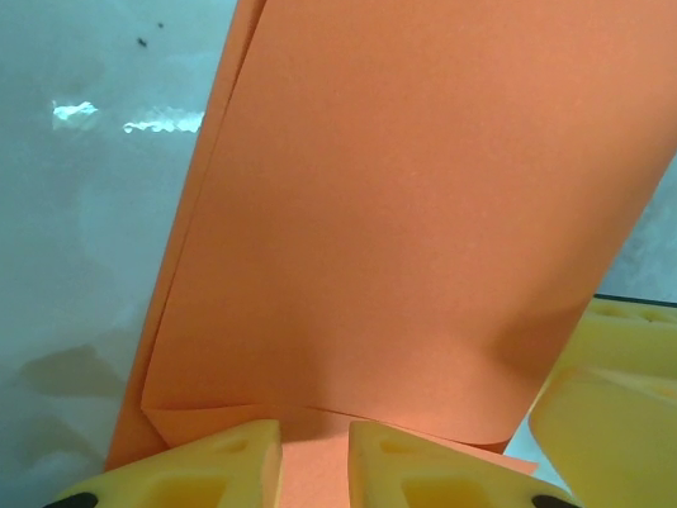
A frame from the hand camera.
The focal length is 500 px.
### The paper at (420, 207) is how far from the camera? Give it in mm.
86 mm.

### Out of pixel (439, 245) and pixel (212, 38), which is closer in?
Pixel (212, 38).

### For this image, determine the depth of pixel (230, 435). Give it in mm.
81 mm.

### From the camera, how far is pixel (39, 446)? Give it in mm.
65 mm.

### Can you tell how far pixel (438, 229) is from the camera? Give it in mm.
88 mm.

### Checking: how far is pixel (315, 42) from my camera right now? Give it in mm.
71 mm.

### Give me the range from the camera to pixel (503, 189). Give it in mm.
89 mm.

### How long would a straight line from the paper at (420, 207) to pixel (503, 189) be? Give it in mm.
16 mm.

